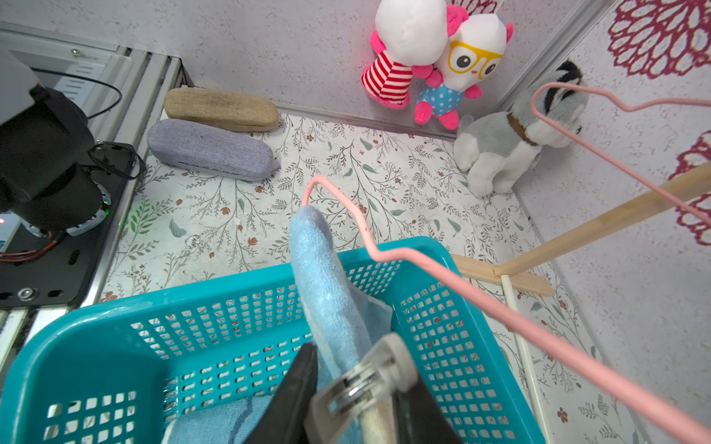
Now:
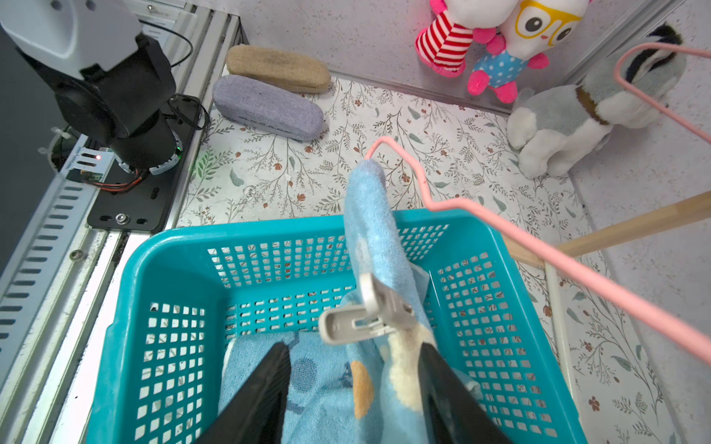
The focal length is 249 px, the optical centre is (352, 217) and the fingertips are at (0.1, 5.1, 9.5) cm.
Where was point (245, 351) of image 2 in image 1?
[186, 435]
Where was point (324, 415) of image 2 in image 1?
out of view
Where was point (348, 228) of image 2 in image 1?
[297, 280]
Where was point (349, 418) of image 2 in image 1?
out of view
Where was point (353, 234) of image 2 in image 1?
[302, 290]
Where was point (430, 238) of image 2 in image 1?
[387, 272]
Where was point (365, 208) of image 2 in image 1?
[309, 263]
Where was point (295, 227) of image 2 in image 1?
[237, 284]
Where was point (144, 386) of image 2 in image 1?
out of view
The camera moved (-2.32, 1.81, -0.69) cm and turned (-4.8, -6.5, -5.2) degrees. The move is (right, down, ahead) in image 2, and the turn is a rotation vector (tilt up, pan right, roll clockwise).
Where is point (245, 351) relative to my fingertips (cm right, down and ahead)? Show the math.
Match in image 1: (186, 435)
Lens distortion: small
With the camera's turn undone = (186, 435) rotated by (4.8, 6.5, 5.2) degrees = (217, 376)
Parallax in x = 217 - 245 = -28 px
Pixels from centre = 217 - 352 = -135 px
Depth = (focal length * move right - pixels from centre * move ahead) / parallax = (249 * (-2.32) - (-135) * (-0.69)) / (-28) = (-577.68 - 93.15) / (-28) = -670.83 / (-28) = 24.0 cm
Right of the camera ~ -10.4 cm
Down from the camera ~ 12.1 cm
From the fingertips = (right, down, depth) - fingertips = (-10.4, 12.1, 24.0) - (0.1, 5.1, 9.5) = (-10.5, 7.0, 14.5) cm
Between the fingers? no
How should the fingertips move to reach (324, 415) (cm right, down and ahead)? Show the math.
Match in image 1: out of view, so can't triangulate
Estimated depth ~ 19.9 cm
Right of the camera ~ -2.3 cm
Down from the camera ~ 14.8 cm
From the fingertips = (right, down, depth) - fingertips = (-2.3, 14.8, 19.9) - (0.1, 5.1, 9.5) = (-2.4, 9.7, 10.4) cm
Between the fingers? no
